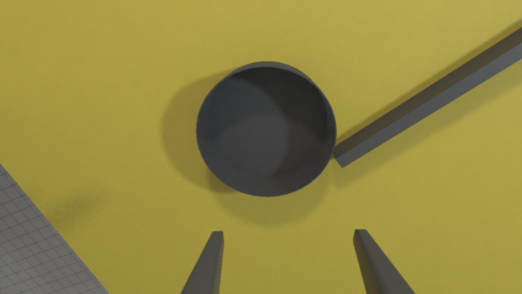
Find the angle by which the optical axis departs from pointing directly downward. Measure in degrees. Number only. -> 24
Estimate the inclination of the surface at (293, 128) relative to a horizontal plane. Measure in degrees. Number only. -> 0
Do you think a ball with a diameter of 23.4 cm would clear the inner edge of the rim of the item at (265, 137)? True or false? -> False.
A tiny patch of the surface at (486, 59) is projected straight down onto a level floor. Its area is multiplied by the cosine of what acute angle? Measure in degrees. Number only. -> 89
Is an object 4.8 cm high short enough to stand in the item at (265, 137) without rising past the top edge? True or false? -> False.
